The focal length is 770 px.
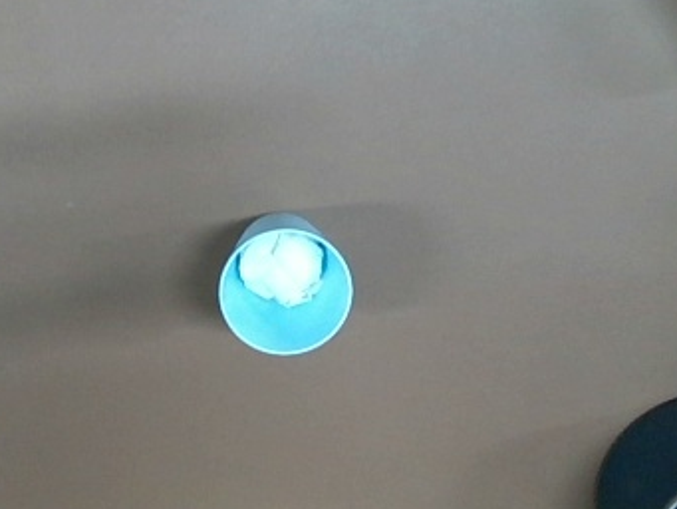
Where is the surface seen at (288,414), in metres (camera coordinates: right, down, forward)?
(-0.037, 0.117, 0.558)

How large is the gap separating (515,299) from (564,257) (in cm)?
4.4

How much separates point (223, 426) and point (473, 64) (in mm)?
304

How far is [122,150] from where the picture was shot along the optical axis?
49.0 cm

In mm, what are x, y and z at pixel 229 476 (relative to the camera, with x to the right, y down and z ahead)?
(-83, 166, 569)

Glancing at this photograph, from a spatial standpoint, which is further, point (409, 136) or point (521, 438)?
point (521, 438)

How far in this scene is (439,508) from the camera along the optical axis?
1.951 ft

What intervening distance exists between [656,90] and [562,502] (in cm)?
31.0

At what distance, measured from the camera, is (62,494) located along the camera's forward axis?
1.836 feet

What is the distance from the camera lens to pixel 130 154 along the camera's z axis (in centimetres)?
49.1

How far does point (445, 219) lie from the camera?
526 mm

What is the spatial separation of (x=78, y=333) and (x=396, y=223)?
23.3 cm

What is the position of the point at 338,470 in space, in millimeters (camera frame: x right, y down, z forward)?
(-1, 162, 576)

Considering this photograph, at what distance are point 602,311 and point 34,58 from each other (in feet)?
1.372

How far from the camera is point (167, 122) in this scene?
0.488m

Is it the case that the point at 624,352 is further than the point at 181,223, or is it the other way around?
the point at 624,352

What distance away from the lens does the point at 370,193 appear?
1.692 feet

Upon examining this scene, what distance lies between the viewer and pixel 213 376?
544 mm

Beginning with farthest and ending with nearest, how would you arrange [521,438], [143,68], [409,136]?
[521,438], [409,136], [143,68]

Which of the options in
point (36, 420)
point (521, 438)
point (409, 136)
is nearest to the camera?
point (409, 136)

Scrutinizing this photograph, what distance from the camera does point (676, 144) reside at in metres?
0.527

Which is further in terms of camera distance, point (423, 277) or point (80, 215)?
point (423, 277)

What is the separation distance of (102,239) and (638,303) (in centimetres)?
37.4
